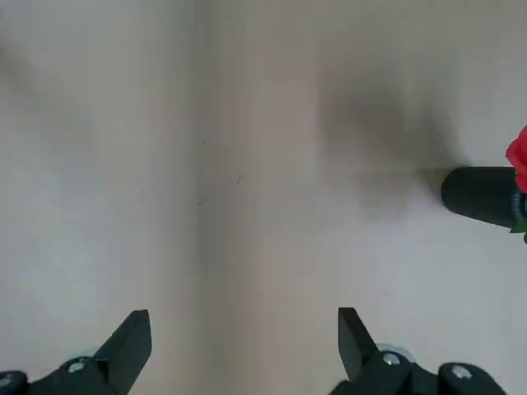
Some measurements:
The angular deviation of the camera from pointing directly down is 6 degrees.
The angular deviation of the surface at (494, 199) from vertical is 2 degrees.
